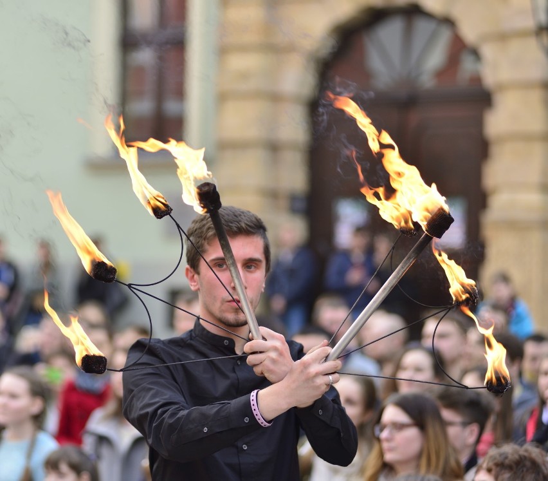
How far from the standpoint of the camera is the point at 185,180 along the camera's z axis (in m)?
6.34

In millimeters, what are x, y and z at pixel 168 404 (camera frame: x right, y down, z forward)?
(-287, 444, 5902)

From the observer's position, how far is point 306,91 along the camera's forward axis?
888 inches

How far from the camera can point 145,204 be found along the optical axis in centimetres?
618

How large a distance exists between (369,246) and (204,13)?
344 cm

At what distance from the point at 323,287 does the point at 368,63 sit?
8.20 feet

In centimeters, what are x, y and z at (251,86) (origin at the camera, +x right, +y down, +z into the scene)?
(-23, -161, 2270)

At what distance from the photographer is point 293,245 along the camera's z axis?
20.2 metres

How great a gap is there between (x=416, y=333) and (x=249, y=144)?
4.28 m

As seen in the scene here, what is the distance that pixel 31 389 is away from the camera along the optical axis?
11484 millimetres

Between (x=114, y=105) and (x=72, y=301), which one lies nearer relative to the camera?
(x=114, y=105)

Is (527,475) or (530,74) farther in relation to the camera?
(530,74)

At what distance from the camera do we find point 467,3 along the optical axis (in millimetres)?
20891

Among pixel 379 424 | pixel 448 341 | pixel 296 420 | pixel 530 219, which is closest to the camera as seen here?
pixel 296 420

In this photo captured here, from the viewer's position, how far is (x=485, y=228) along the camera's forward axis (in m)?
20.5

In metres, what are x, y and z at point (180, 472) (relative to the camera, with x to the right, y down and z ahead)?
(-0.26, 0.65, 6.09)

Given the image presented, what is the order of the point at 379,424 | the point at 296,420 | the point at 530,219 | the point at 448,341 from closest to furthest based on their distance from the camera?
the point at 296,420 → the point at 379,424 → the point at 448,341 → the point at 530,219

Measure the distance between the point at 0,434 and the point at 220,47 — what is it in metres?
11.2

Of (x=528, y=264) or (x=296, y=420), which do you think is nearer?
(x=296, y=420)

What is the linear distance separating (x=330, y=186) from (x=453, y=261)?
1602cm

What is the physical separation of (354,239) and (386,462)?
9.91 meters

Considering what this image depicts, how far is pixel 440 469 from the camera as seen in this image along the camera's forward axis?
8.99 meters

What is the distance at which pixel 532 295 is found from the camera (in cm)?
1981
